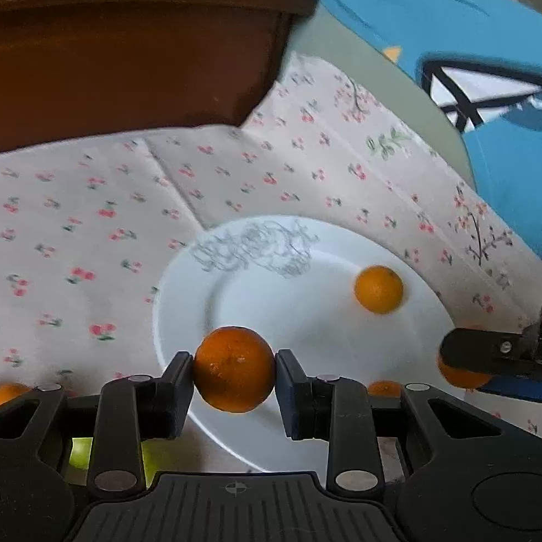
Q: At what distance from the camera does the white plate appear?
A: about 0.290 meters
